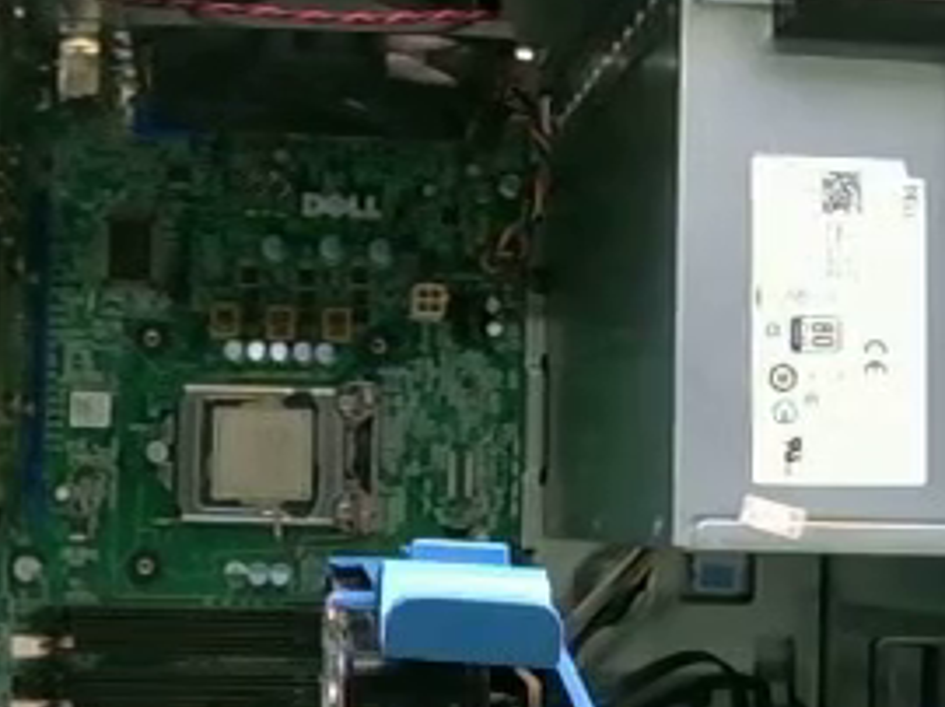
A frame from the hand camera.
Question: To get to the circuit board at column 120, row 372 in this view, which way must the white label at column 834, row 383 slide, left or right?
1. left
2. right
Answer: 1

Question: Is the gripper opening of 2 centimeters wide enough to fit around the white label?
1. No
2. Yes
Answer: 1

